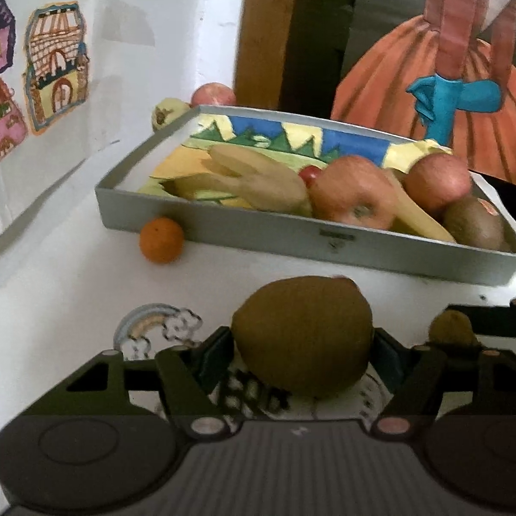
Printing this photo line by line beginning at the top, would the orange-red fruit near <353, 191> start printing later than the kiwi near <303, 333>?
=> no
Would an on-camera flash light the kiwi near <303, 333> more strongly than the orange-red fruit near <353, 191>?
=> yes
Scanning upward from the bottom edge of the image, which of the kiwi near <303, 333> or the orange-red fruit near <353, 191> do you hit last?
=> the orange-red fruit
